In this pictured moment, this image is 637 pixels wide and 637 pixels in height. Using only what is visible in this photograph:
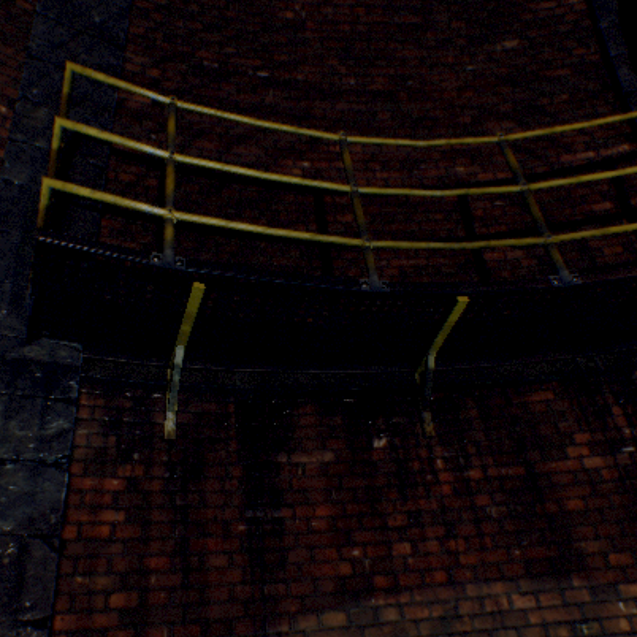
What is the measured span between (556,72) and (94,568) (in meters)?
5.76

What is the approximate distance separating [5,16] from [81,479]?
3.62 meters

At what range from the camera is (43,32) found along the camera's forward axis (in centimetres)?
392

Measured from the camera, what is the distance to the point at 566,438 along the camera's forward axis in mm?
3837

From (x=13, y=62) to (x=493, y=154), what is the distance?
165 inches

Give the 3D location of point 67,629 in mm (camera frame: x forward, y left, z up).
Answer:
(2422, 1311, -1624)

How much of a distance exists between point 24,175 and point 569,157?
4.65 m

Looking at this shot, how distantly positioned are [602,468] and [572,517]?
448 mm

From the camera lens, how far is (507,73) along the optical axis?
531 cm

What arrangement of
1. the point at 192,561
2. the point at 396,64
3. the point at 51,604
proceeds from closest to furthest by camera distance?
the point at 51,604 → the point at 192,561 → the point at 396,64

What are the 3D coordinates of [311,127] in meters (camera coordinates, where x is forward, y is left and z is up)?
(4.96, 0.10, 1.78)

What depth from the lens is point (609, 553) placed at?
340 centimetres

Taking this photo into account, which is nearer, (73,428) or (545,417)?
(73,428)

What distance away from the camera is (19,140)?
11.7 feet

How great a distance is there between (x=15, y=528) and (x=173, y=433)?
3.45 ft

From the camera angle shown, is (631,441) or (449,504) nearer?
(449,504)

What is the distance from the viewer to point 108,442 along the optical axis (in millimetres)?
3044

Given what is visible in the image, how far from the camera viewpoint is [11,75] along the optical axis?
386 cm

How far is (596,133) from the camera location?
16.7 feet

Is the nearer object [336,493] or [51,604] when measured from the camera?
[51,604]

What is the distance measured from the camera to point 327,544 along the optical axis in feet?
10.4

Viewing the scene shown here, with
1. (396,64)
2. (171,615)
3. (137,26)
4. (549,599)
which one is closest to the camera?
(171,615)

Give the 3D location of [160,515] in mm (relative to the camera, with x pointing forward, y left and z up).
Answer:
(2934, 969, -1209)
